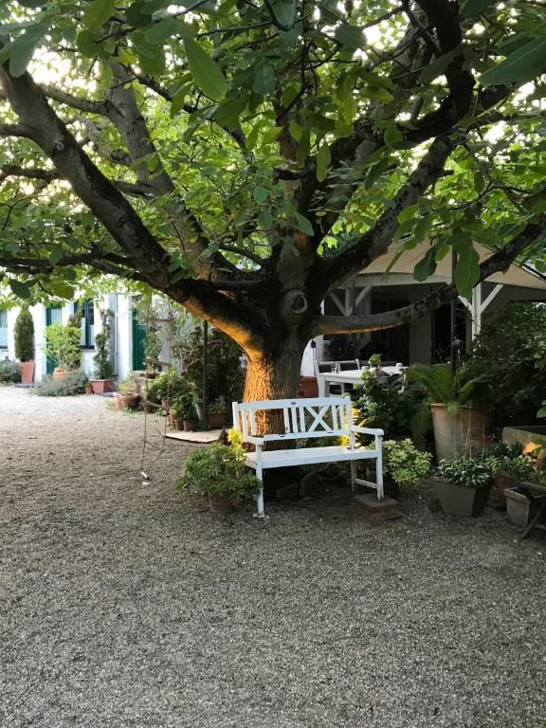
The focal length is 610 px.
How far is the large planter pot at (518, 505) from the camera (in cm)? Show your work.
Edge pixels: (515, 488), (521, 527)
Physical size: about 32.5 cm
Size in pixels = sqrt((521 - 515)^2 + (527 - 488)^2) = 39 px
Depth = focal length * physical size / size in pixels = 610 * 32.5 / 39 = 508.3 cm
